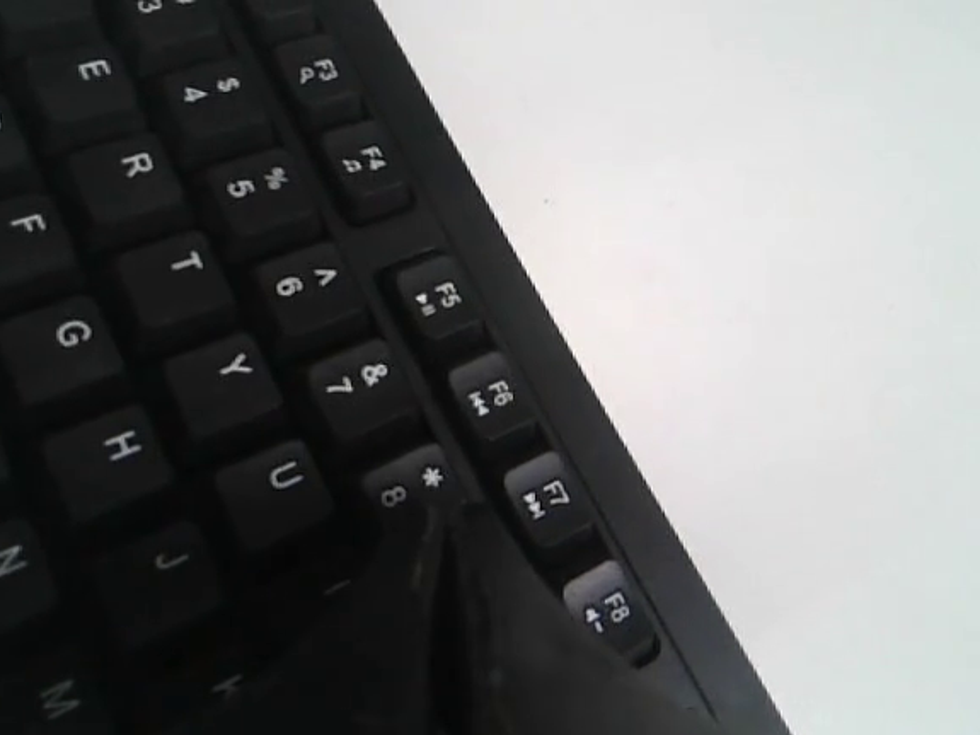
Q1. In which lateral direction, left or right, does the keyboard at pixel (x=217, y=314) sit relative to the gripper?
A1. left

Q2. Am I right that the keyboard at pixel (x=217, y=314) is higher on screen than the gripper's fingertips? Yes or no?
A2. yes

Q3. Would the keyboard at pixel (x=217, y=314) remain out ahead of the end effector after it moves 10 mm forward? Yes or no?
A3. yes

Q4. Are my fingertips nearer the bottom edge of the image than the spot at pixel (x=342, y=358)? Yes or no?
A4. yes

